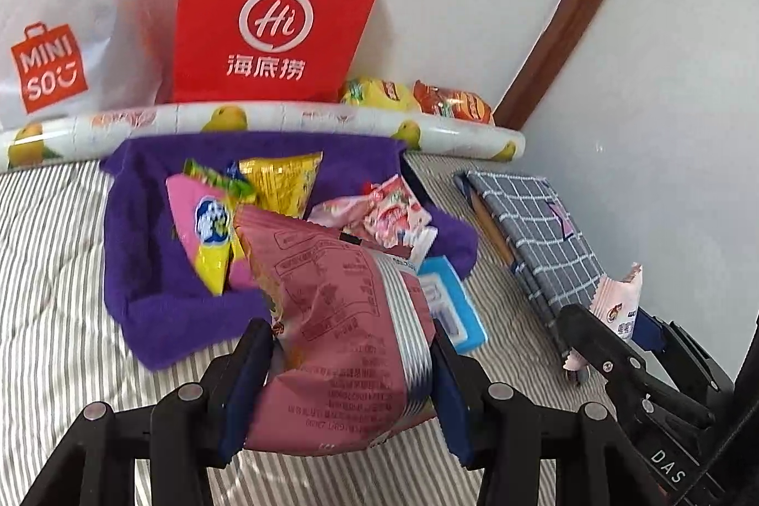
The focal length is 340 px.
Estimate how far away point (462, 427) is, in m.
0.068
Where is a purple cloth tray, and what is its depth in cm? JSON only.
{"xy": [167, 313], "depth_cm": 20.9}
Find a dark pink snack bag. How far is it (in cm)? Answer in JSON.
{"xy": [348, 381], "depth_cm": 8.7}
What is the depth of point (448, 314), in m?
0.259
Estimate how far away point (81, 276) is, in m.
0.234
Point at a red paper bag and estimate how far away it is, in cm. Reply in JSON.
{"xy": [274, 2], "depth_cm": 29.8}
